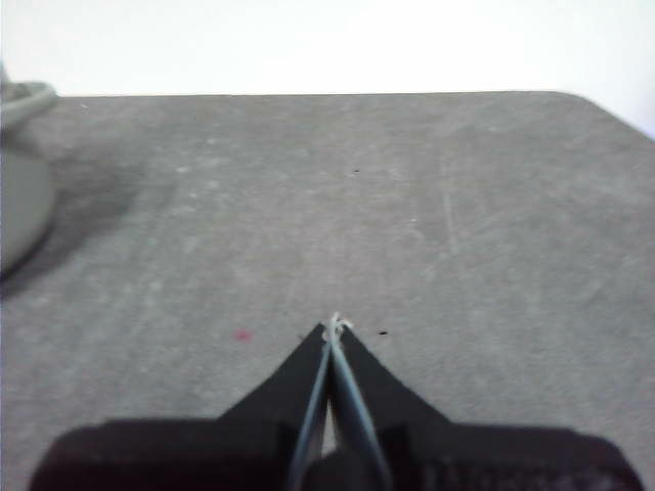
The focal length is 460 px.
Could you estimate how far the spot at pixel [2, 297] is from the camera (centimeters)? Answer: Roughly 32.3 cm.
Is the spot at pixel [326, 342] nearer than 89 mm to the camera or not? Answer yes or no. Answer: No.
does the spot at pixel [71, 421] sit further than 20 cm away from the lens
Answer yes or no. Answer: Yes.
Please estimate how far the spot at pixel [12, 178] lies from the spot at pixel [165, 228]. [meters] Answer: Best guess: 0.114 m.
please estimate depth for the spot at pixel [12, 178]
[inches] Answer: It's roughly 12.5 in from the lens.
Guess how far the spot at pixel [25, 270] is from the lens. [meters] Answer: It's about 0.348 m away.
